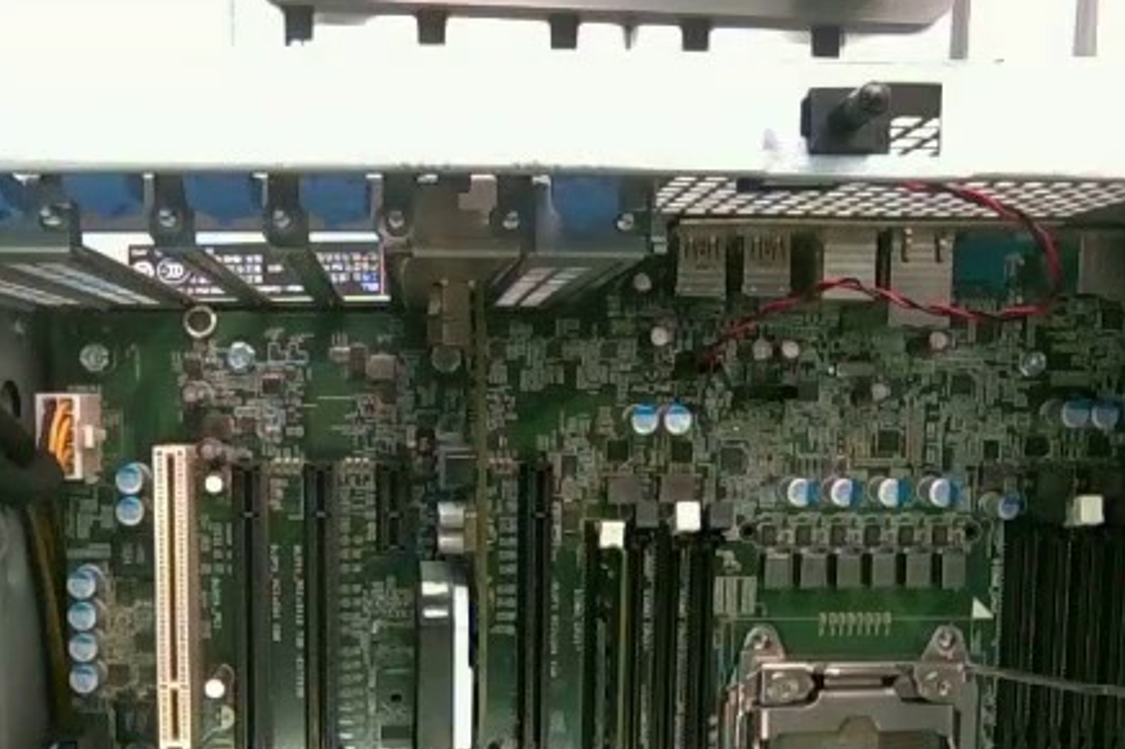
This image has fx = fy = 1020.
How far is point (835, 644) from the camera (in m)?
0.298
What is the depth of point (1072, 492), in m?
0.292
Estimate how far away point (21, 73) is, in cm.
13.6
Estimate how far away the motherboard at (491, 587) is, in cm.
29.5
